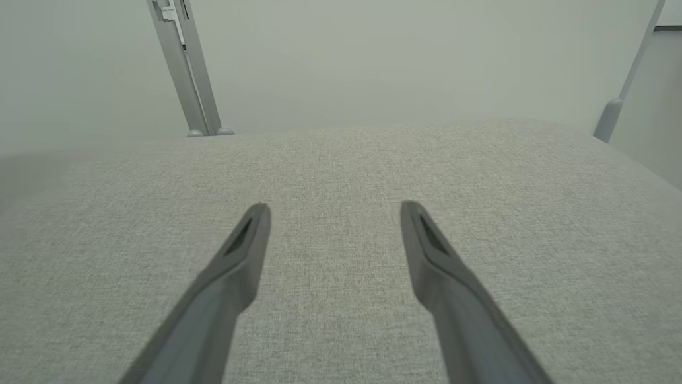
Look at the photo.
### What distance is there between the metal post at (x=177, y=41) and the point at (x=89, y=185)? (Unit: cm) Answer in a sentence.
The real-world distance between the metal post at (x=177, y=41) and the point at (x=89, y=185) is approximately 43.0 cm.

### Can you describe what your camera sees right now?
I see a wide, empty surface with a speckled grey, fabric-like texture, and my two gripper fingers reach in from the bottom of the view. Behind the surface is a plain pale backdrop, with a grey metal post at the upper left and another grey upright at the right edge.

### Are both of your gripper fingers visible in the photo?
Yes, both are visible.

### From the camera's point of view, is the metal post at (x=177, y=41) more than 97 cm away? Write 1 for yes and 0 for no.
0

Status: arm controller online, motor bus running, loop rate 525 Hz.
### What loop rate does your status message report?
525 Hz

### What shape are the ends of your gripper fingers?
They narrow to rounded tips.

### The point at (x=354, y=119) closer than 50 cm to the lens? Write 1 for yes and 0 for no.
0

